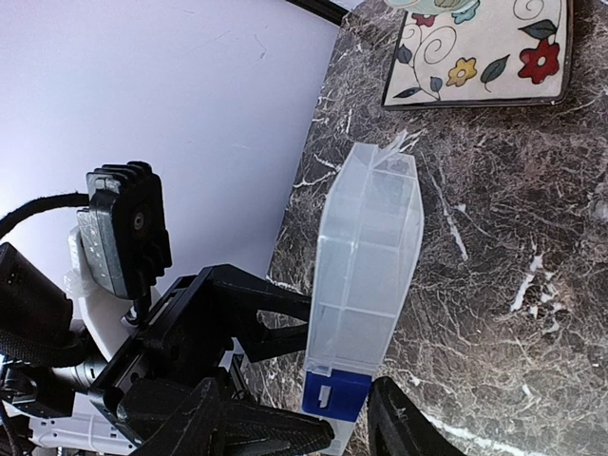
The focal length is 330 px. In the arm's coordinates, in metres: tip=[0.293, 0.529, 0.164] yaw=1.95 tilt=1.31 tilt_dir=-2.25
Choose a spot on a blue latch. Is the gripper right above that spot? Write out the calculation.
Blue latch: at (336, 396)
Where the gripper would land: (313, 394)
Error right in the image ≈ 0.007 m
Error up in the image ≈ -0.001 m
Image right, in the arm's axes = (cos(yaw), sin(yaw)) = (cos(1.95), sin(1.95)) = (-0.370, 0.929)
Image up, in the arm's axes = (-sin(yaw), cos(yaw)) = (-0.929, -0.370)
Move = error right × image right + error up × image up = 0.007 × (-0.370, 0.929) + (-0.001) × (-0.929, -0.370) = (-0.002, 0.007) m
Goal = tip + move = (0.293, 0.529) + (-0.002, 0.007) = (0.291, 0.536) m
Distance to move = √((-0.002)² + 0.007²) = 0.007 m
Lined up (within 0.02 m)? 0.007 < 0.02, so yes
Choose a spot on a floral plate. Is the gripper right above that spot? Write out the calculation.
Floral plate: at (499, 52)
Where the gripper would land: (313, 394)
Error right in the image ≈ 0.088 m
Error up in the image ≈ 0.220 m
Image right, in the arm's axes = (cos(yaw), sin(yaw)) = (cos(1.95), sin(1.95)) = (-0.370, 0.929)
Image up, in the arm's axes = (-sin(yaw), cos(yaw)) = (-0.929, -0.370)
Move = error right × image right + error up × image up = 0.088 × (-0.370, 0.929) + 0.220 × (-0.929, -0.370) = (-0.237, 0.000) m
Goal = tip + move = (0.293, 0.529) + (-0.237, 0.000) = (0.056, 0.529) m
Distance to move = √((-0.237)² + 0.000²) = 0.237 m
Lined up (within 0.02 m)? 0.237 ≥ 0.02, so no
